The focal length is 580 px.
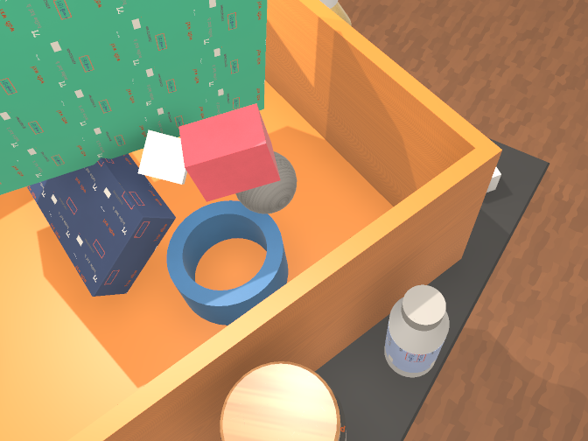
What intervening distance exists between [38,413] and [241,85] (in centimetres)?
33.8

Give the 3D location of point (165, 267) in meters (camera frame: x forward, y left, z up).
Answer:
(0.562, 0.125, -0.046)

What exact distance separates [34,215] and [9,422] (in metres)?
0.21

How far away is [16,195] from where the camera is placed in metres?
0.62

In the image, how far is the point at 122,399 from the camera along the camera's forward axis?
50.1 centimetres

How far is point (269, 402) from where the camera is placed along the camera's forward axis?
0.34 meters

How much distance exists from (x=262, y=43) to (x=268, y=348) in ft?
0.79

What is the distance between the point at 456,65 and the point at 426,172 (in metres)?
1.52

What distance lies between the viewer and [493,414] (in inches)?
52.41

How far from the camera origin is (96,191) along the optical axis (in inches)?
20.52

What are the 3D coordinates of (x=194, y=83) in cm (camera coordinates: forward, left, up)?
(47.6, 8.2, 11.3)

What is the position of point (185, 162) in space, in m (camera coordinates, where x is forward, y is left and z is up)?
(0.438, 0.082, 0.044)

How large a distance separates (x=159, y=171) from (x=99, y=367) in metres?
0.19

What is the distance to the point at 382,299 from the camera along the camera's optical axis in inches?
18.71

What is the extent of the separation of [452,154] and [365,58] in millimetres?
103

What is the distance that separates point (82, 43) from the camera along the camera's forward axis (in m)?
0.39

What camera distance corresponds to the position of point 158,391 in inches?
13.14

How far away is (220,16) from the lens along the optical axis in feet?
1.37
